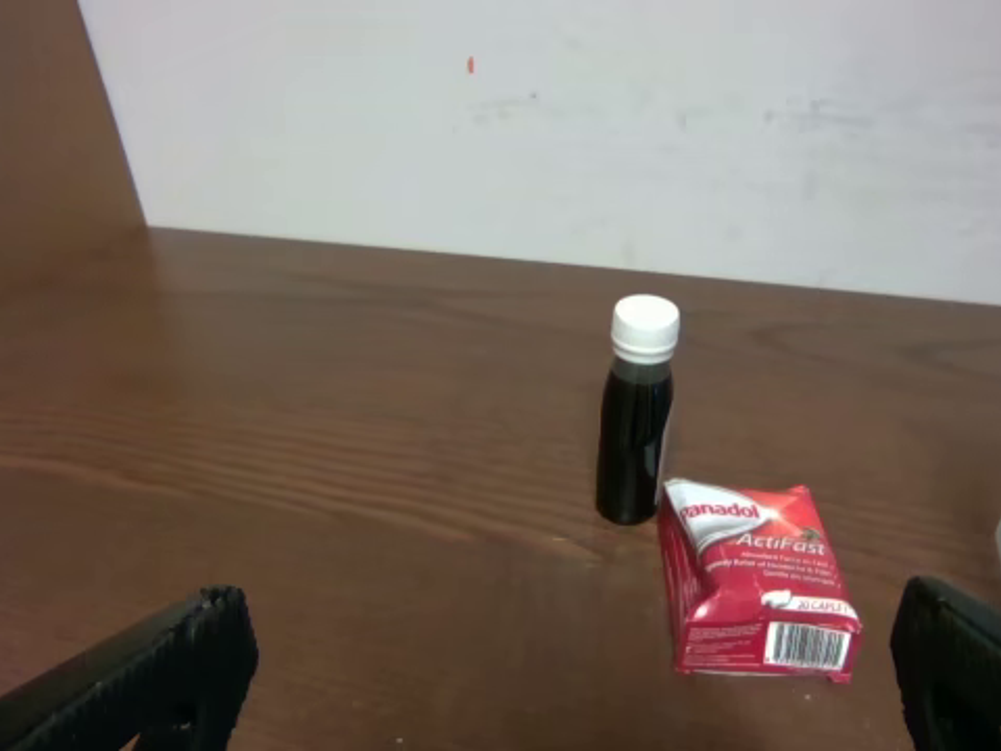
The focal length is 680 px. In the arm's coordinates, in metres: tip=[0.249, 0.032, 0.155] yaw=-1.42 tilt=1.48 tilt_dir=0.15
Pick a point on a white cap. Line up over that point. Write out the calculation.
White cap: pixel (643, 313)
Spot straight below the gripper: below the picture
Offset right in the picture ≈ 0.041 m
Offset up in the picture ≈ 0.207 m
Picture right, in the arm's axes = (cos(yaw), sin(yaw)) = (cos(-1.42), sin(-1.42)) = (0.150, -0.989)
Picture up, in the arm's axes = (-sin(yaw), cos(yaw)) = (0.989, 0.150)
Move = offset right × picture right + offset up × picture up = 0.041 × (0.150, -0.989) + 0.207 × (0.989, 0.150) = (0.211, -0.009) m
Target = tip + move = (0.249, 0.032) + (0.211, -0.009) = (0.460, 0.023) m
Length of the move = √(0.211² + (-0.009)²) = 0.211 m
Lined up before the move (within 0.02 m)? 0.211 ≥ 0.02, so no
